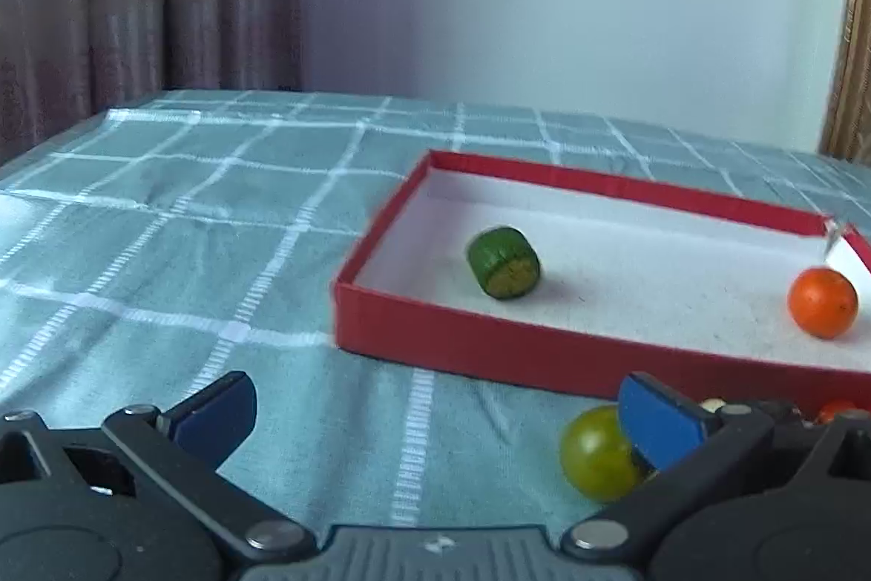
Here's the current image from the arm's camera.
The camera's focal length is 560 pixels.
[request] If I nudge the orange seen at 823,299 closer to the green tomato seen at 600,467, which way does it travel in the photo, right or left?
[reply] Left.
[request] Would a person facing the camera see the green chunk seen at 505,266 to the right of the orange seen at 823,299?
[reply] Yes.
[request] Rejecting the object shown lower in the frame, which of the green chunk or the green tomato seen at 600,467 would be chosen?
[reply] The green chunk.
[request] Under the rule 'ignore the green chunk unless it is the farther of it and the green tomato seen at 600,467 from the lens', is the green chunk ignored?
[reply] No.
